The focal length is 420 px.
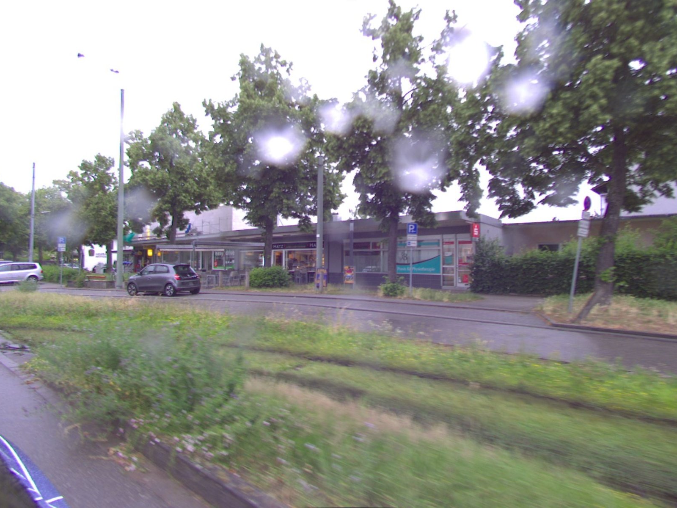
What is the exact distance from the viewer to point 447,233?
22186mm

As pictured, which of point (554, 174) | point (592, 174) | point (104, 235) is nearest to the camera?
point (554, 174)

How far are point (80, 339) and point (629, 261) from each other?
1768cm

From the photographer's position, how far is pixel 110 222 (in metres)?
38.6

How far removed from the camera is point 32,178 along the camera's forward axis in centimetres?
4194

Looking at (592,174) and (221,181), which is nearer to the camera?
(592,174)

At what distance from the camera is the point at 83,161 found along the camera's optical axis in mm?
38636

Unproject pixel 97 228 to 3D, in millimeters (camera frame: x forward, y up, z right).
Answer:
(37966, 2205, -21205)

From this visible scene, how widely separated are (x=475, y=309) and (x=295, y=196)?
11.3m

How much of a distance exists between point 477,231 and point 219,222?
79.4 ft

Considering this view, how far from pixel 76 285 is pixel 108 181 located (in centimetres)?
1806

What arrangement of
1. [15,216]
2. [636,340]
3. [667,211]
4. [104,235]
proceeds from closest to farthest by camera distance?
1. [636,340]
2. [667,211]
3. [104,235]
4. [15,216]

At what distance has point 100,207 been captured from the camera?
124 feet

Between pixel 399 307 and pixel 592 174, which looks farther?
pixel 592 174

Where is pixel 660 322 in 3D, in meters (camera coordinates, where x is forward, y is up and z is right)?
(10.11, -1.64, 7.92)

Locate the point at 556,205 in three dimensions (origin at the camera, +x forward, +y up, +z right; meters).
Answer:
(14.80, 1.67, 7.79)

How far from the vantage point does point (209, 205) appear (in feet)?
101

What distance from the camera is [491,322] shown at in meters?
11.3

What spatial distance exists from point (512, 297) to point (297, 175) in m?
11.7

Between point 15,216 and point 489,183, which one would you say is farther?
point 15,216

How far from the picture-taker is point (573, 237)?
858 inches

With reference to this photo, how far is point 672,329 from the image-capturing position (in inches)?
365

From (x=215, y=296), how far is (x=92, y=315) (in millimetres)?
9665
